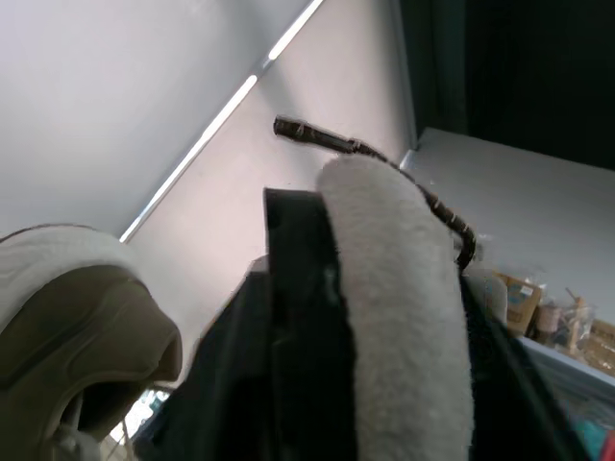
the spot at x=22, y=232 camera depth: 19.5 centimetres
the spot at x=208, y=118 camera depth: 114.9 centimetres
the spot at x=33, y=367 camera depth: 16.6 centimetres
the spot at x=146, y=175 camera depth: 102.8 centimetres
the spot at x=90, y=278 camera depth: 18.7 centimetres
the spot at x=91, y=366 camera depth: 17.0 centimetres
